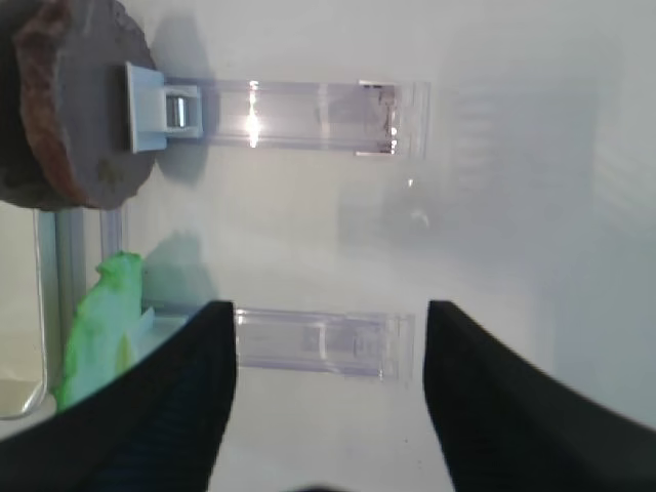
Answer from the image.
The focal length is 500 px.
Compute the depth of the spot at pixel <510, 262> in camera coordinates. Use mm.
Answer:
269 mm
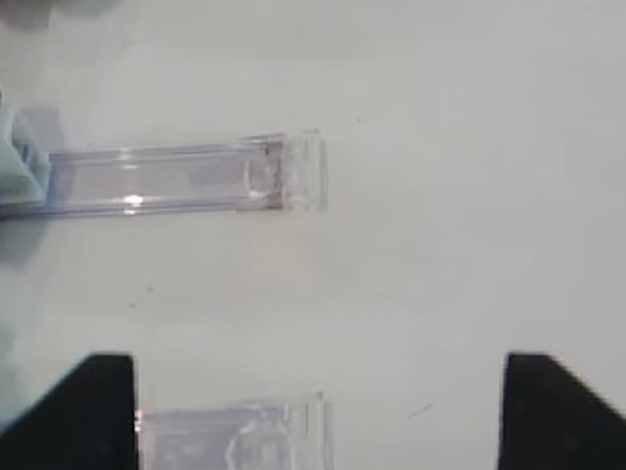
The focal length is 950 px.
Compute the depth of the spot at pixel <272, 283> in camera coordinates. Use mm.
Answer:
376 mm
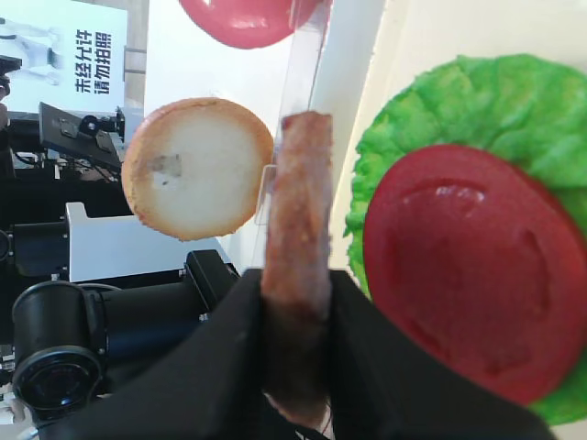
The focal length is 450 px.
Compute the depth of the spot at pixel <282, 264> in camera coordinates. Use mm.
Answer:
96 mm
